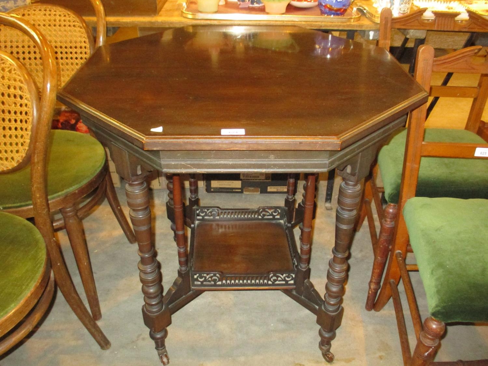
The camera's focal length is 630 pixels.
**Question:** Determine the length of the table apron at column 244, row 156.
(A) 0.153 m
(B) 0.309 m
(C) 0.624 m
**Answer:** (C) 0.624 m

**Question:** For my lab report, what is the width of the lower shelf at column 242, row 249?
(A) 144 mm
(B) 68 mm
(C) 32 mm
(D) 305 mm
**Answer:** (D) 305 mm

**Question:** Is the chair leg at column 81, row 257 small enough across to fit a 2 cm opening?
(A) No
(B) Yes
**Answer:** (A) No

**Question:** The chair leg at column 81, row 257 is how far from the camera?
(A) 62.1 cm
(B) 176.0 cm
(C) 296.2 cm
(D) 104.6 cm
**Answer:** (B) 176.0 cm

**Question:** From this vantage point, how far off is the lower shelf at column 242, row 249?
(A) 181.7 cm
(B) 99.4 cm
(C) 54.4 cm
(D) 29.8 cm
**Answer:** (A) 181.7 cm

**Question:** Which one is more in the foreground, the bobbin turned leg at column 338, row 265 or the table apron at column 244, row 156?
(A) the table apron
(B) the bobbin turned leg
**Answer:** (A) the table apron

